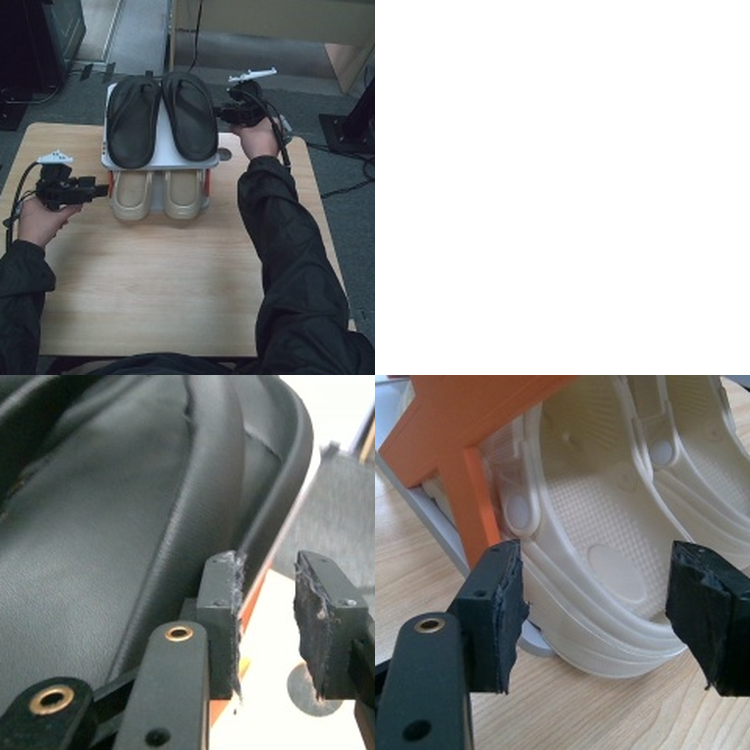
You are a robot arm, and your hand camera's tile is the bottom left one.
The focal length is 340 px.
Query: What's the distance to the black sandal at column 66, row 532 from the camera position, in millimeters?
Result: Its depth is about 174 mm.
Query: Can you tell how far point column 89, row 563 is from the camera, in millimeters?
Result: 163 mm, roughly.
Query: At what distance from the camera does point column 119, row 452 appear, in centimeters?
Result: Estimated at 19.3 cm.
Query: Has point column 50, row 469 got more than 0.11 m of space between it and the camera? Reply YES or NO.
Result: YES
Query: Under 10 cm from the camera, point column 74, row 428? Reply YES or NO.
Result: NO
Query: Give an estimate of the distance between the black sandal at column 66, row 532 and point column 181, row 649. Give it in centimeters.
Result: Somewhere around 12.7 cm.
